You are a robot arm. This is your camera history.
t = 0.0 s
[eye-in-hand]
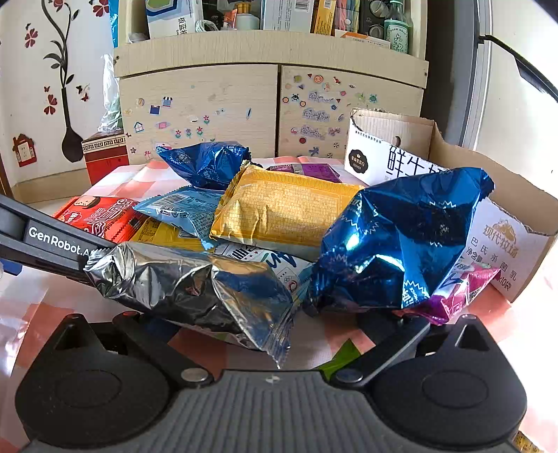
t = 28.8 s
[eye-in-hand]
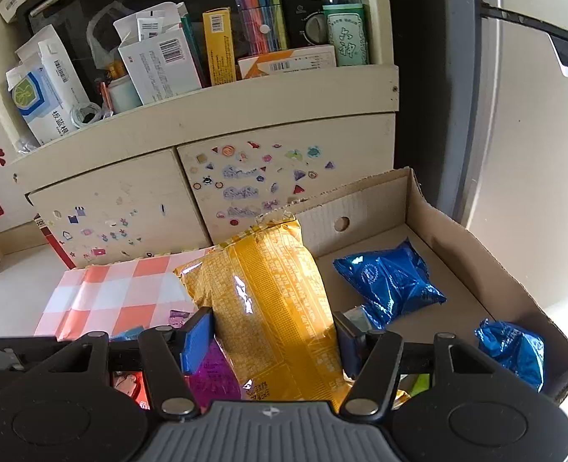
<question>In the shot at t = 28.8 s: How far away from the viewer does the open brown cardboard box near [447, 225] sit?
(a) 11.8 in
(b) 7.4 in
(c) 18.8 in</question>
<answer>a</answer>
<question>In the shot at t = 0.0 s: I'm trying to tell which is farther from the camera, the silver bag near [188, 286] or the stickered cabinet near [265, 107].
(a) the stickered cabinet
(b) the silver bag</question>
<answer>a</answer>
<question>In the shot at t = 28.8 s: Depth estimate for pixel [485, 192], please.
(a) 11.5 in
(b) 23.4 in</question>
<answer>a</answer>
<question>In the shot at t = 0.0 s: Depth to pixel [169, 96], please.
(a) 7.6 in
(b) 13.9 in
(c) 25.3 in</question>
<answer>b</answer>
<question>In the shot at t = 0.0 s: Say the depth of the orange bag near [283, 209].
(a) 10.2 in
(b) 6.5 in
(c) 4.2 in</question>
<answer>b</answer>
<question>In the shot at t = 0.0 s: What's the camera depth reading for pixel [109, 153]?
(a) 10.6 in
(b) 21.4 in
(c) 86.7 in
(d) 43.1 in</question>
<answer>b</answer>
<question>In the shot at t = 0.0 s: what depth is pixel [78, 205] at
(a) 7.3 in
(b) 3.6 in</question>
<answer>a</answer>
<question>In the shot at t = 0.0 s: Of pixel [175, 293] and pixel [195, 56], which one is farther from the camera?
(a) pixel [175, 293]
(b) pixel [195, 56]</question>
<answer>b</answer>
